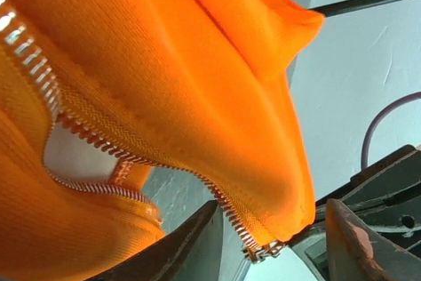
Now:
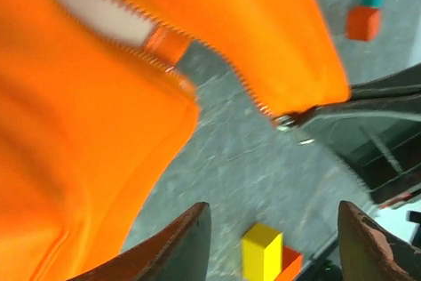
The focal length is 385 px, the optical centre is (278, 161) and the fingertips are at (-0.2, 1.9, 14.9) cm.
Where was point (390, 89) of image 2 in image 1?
[363, 203]
